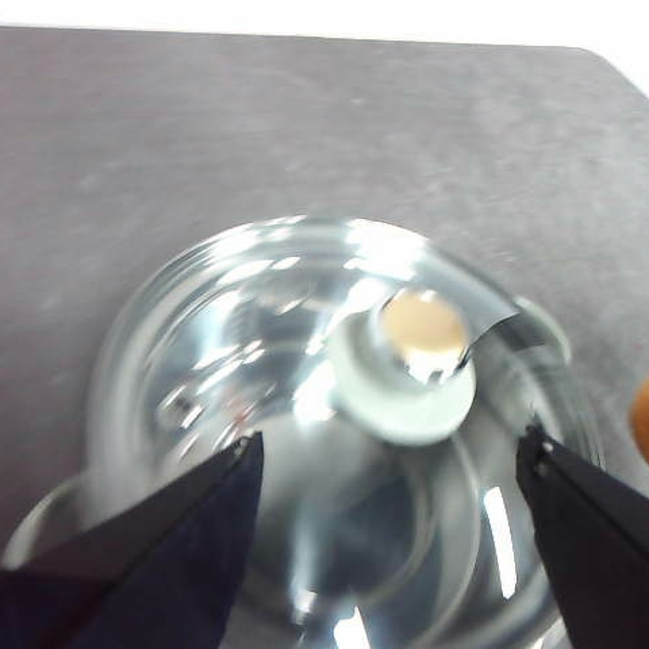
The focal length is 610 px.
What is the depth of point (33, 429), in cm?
36.7
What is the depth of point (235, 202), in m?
0.543
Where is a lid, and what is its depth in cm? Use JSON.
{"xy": [390, 375], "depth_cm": 25.0}
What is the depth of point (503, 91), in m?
0.857
